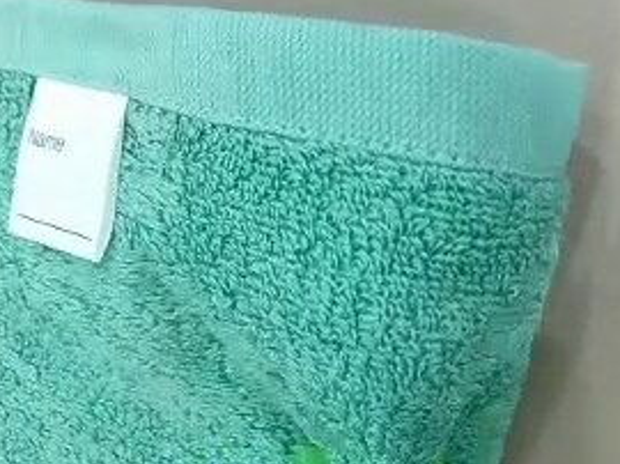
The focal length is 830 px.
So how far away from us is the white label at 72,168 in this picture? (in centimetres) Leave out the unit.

14.8

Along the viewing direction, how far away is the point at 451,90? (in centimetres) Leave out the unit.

11.8

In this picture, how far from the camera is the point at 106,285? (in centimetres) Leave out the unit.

15.0

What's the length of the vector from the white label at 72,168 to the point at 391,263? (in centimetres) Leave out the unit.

6.4

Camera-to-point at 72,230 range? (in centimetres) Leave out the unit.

14.9

